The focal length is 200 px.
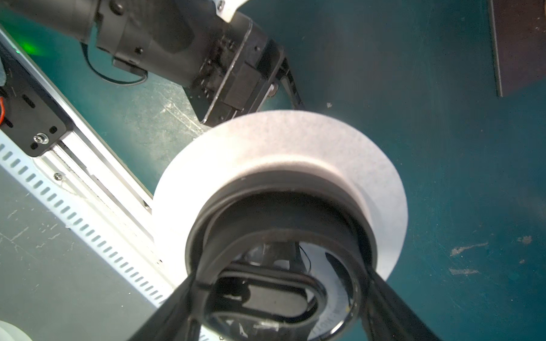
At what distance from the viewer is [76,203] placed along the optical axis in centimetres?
28.1

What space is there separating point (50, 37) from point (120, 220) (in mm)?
212

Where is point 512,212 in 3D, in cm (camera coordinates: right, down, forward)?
(35.1, 5.8, 29.5)

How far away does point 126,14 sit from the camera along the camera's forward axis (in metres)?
0.102

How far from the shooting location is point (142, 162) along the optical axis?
0.265 metres

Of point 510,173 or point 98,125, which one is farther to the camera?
point 510,173

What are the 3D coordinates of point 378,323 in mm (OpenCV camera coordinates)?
(42, 57, 81)

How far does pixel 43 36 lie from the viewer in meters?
0.220

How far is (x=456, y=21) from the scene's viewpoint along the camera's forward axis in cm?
21.9

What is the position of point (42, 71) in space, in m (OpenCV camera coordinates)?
(-0.258, -0.103, 0.230)

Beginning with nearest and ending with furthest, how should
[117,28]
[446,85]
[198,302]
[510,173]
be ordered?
[198,302], [117,28], [446,85], [510,173]

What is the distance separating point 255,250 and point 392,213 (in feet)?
0.231

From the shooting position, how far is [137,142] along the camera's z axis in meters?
0.256

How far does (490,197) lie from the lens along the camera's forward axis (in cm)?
28.6

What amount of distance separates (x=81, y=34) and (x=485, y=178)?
17.13 inches

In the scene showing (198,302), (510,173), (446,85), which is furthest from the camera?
(510,173)

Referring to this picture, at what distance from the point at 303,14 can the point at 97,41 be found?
0.188 meters

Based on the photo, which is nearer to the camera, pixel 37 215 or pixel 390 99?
pixel 390 99

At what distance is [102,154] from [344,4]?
1.080 ft

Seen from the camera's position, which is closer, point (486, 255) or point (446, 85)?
point (446, 85)

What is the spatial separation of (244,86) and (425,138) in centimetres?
24.9

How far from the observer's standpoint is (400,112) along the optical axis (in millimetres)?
248

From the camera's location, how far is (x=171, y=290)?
32.9 cm
